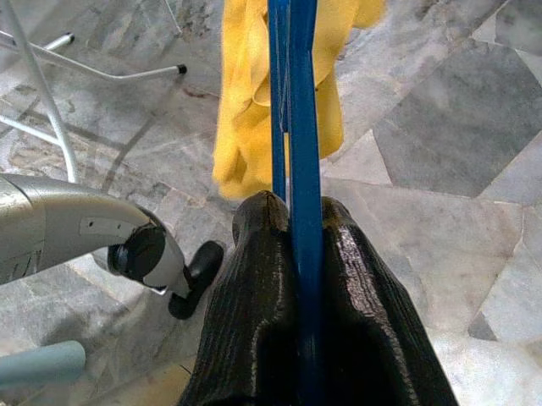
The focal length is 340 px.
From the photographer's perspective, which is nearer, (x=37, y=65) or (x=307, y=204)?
(x=307, y=204)

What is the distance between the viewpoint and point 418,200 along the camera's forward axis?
815 mm

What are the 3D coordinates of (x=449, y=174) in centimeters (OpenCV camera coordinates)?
(42.8, -6.1, 82.9)

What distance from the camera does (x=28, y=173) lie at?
3.328 feet

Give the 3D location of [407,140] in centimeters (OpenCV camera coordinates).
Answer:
(34.6, -15.1, 87.6)

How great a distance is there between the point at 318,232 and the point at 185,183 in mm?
883

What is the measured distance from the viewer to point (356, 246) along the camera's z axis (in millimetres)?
66

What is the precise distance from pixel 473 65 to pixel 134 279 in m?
0.99

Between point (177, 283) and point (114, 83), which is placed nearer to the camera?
point (177, 283)

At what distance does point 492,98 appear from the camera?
0.89m

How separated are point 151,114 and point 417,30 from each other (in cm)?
82.3

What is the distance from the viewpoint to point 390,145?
2.878ft

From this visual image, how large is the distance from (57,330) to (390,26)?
1.22 m

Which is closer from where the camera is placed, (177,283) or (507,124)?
(177,283)

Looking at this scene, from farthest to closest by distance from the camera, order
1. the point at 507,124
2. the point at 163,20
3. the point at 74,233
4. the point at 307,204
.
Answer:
1. the point at 163,20
2. the point at 507,124
3. the point at 74,233
4. the point at 307,204

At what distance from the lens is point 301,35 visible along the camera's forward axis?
0.256 ft

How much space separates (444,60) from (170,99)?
0.79 metres

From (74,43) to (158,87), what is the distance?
416 mm

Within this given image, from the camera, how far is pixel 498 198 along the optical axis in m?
0.79

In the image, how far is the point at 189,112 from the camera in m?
1.01

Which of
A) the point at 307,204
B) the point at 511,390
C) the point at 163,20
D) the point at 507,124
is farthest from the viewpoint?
the point at 163,20

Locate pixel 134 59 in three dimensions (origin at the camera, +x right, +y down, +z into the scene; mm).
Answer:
(-450, -460, 1123)

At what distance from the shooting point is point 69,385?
0.78m
